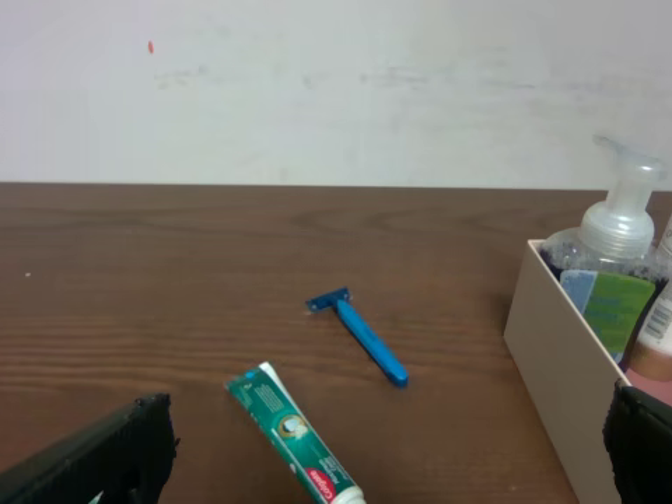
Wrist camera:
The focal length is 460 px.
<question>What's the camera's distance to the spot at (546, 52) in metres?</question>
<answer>0.52 m</answer>
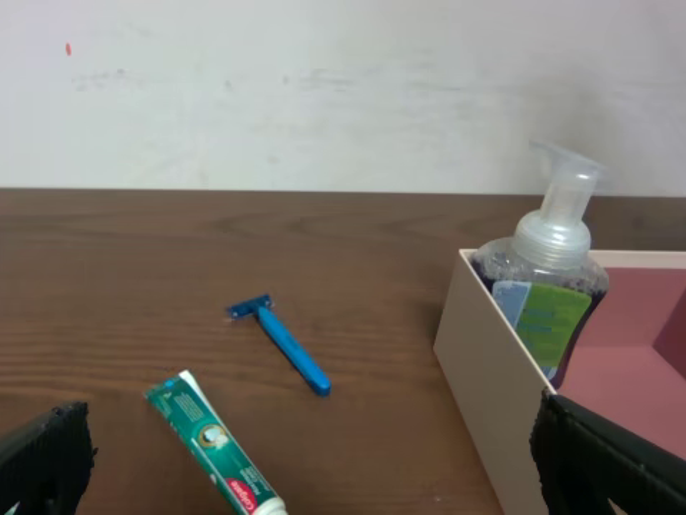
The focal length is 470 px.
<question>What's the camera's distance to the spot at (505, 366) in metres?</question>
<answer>0.26 m</answer>
